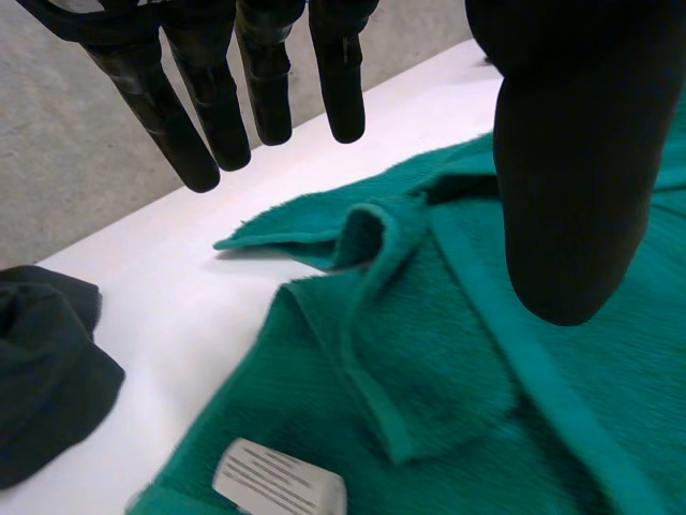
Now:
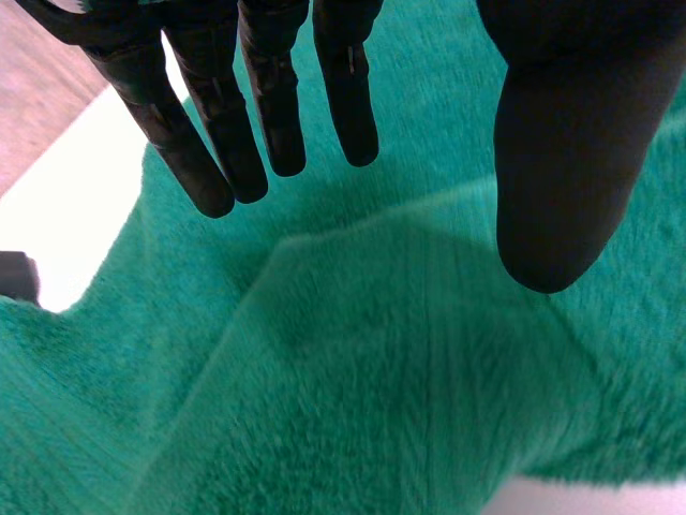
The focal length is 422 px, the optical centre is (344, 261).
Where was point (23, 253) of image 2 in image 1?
[96, 287]
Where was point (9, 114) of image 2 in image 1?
[125, 171]
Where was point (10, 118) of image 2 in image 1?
[124, 175]
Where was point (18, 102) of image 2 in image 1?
[136, 165]
